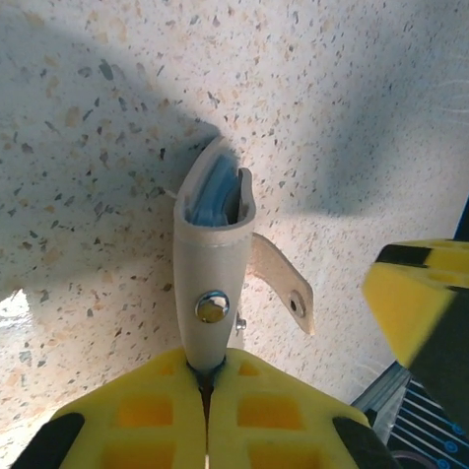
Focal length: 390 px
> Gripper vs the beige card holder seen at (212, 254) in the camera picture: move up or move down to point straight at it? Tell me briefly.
Looks like up.
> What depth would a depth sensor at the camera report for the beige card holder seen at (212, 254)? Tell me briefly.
I'd say 6.9 cm.
